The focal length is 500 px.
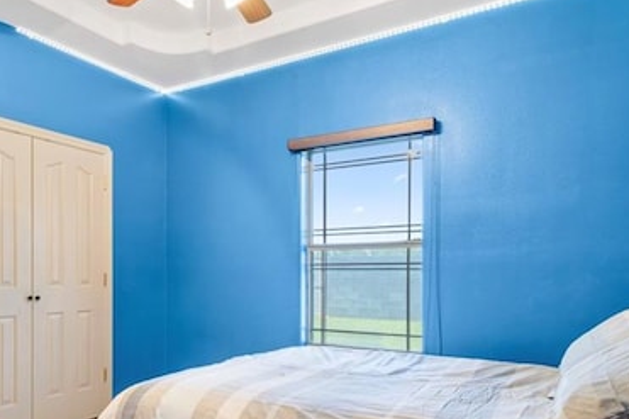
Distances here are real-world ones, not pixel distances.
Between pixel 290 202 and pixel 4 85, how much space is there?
6.98 feet

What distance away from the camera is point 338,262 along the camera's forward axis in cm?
377

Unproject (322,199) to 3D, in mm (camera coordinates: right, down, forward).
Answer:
(43, -66, 3867)

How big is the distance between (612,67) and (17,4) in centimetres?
347

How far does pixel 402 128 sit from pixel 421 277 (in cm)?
100

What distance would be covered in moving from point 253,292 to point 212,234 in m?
0.62

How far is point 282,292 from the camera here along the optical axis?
3.81m

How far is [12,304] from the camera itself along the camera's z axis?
3.01m

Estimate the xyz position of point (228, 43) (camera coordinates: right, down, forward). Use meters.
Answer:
(-0.66, -1.22, 3.82)

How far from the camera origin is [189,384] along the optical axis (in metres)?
1.91

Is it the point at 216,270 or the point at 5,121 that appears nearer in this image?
the point at 5,121

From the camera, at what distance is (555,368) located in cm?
265

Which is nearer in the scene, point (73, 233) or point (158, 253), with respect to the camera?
point (73, 233)

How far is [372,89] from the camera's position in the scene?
3681 millimetres

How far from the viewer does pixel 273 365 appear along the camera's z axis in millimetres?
2420

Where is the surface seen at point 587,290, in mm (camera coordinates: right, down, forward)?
(1495, 471, 3005)

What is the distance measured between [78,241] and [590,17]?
3.53m

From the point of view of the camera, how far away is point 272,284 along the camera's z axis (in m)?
3.86

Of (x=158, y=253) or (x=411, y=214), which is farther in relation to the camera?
(x=158, y=253)

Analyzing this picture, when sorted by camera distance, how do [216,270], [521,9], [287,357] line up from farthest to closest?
[216,270]
[521,9]
[287,357]

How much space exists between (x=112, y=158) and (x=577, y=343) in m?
3.32

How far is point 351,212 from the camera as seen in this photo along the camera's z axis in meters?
3.78

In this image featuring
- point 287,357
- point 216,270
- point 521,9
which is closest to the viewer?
point 287,357
